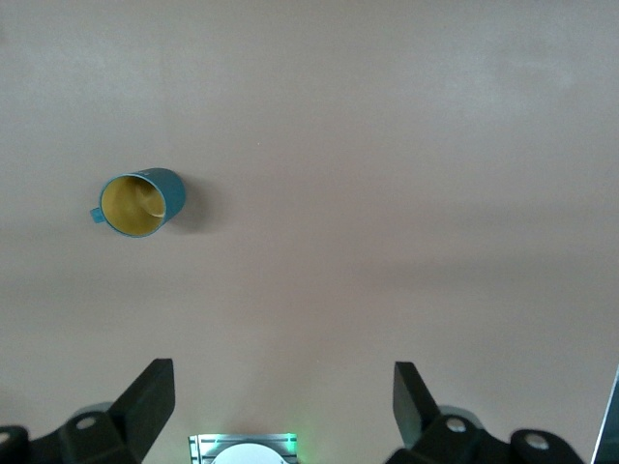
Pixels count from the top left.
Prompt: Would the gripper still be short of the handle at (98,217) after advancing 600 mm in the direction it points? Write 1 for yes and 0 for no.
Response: 0

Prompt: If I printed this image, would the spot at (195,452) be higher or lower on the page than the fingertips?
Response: Lower.

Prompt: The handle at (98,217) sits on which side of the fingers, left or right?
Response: Left.

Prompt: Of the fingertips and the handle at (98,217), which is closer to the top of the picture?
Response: The handle at (98,217).

